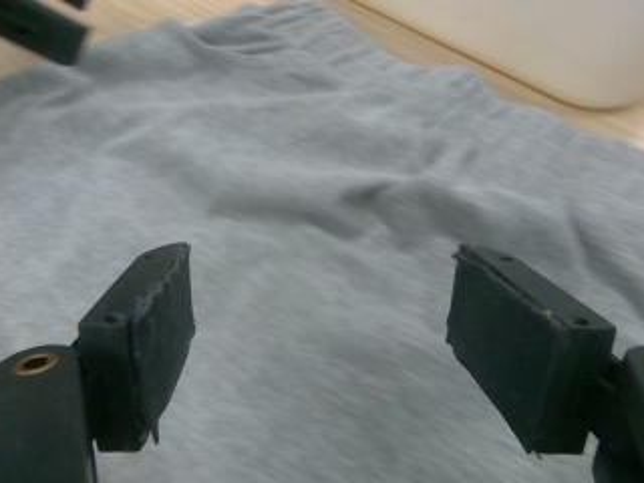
<question>What's the z-distance of the grey fabric seen at (x=308, y=172) from the camera?</question>
<answer>22.6 centimeters.</answer>
<question>Is the spot at (x=598, y=270) nearer to the point the photo was taken from than the spot at (x=355, y=125)? (Y/N)</question>
<answer>Y.</answer>
<question>How far is the spot at (x=475, y=262) from me, looking through this camera?</question>
<answer>9.6 centimeters.</answer>
<question>Tell me the distance from the viewpoint to the spot at (x=318, y=93).</question>
<answer>26.1 centimeters.</answer>
<question>Of the spot at (x=425, y=19) and the spot at (x=65, y=248), which is a longer way from the camera?</question>
<answer>The spot at (x=425, y=19).</answer>
